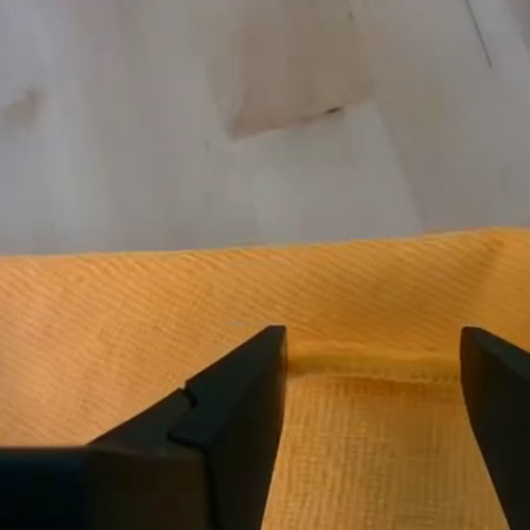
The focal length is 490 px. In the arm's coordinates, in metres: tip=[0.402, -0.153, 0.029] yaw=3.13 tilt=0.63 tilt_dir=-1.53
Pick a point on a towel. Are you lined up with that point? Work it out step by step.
Towel: pixel (15, 350)
Going straight down, the gripper lands at: (373, 348)
Gap right in the image ~ -0.090 m
Gap up in the image ~ 0.000 m
Image right, in the arm's axes = (cos(yaw), sin(yaw)) = (cos(3.13), sin(3.13)) = (-1.000, 0.012)
Image up, in the arm's axes = (-sin(yaw), cos(yaw)) = (-0.012, -1.000)
Move = gap right * image right + gap up * image up = -0.090 * (-1.000, 0.012) + 0.000 * (-0.012, -1.000) = (0.090, -0.001) m
Goal = tip + move = (0.402, -0.153) + (0.090, -0.001) = (0.492, -0.154) m
Length of the move = sqrt(0.090**2 + (-0.001)**2) = 0.090 m
Lined up (within 0.02 m)? 0.090 >= 0.02, so no
